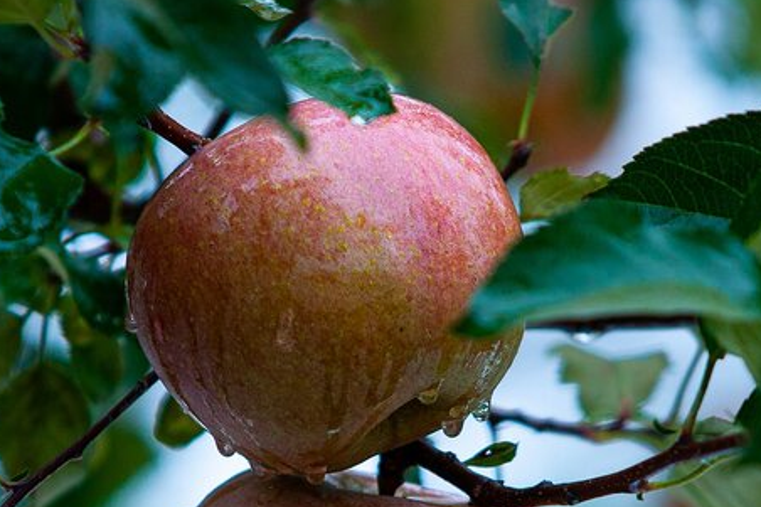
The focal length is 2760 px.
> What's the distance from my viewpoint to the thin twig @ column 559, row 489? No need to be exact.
Maybe 50 cm.
